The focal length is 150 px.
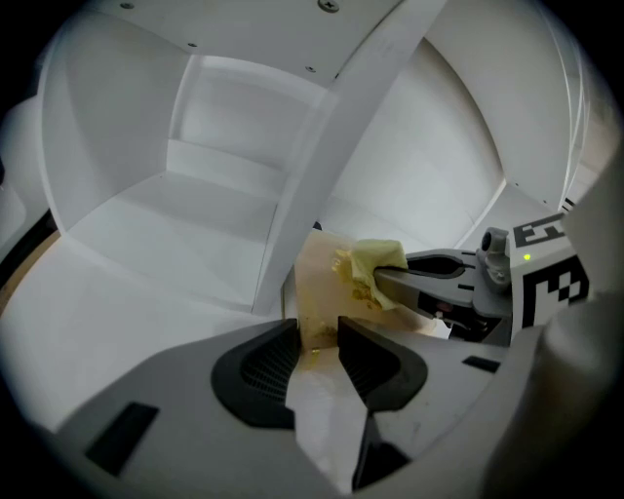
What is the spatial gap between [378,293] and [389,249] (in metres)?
0.05

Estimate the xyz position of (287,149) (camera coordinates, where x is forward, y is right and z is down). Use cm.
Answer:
(25.4, -5.2, -19.6)

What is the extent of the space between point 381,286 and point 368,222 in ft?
0.78

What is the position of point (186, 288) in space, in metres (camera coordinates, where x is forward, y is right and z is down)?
(0.104, -0.112, 0.035)

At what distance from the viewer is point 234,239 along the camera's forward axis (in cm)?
17.0

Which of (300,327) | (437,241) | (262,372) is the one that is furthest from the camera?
(437,241)

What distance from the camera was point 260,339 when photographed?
68 millimetres

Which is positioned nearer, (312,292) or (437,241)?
(312,292)

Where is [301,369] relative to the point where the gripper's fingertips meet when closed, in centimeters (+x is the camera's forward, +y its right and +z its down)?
(-0.9, -1.8, 4.6)

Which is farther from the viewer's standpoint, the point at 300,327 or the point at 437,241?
the point at 437,241

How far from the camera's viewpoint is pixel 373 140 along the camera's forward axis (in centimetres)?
25.4

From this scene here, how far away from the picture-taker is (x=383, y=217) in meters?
0.37

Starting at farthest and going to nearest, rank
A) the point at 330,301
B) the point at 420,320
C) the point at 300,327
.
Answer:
the point at 420,320
the point at 330,301
the point at 300,327

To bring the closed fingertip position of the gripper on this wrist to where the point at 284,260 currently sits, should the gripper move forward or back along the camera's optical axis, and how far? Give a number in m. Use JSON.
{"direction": "back", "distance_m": 0.023}

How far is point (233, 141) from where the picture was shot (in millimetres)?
227

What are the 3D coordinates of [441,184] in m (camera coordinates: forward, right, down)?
(0.320, 0.362, -0.184)

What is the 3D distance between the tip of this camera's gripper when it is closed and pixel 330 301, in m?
0.02

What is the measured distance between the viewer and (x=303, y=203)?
0.07 metres

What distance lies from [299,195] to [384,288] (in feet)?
0.44

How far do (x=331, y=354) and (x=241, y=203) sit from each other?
254 millimetres

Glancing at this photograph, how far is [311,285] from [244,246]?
0.10 metres

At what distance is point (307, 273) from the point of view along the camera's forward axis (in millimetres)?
142

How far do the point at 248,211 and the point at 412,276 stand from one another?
0.799 ft

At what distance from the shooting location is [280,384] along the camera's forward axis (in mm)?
76

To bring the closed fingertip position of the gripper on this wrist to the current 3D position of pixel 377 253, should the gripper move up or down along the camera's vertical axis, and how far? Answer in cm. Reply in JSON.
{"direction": "up", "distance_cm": 4.9}

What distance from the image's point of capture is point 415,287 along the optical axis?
10.9 centimetres

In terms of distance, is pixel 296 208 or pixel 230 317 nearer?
pixel 296 208
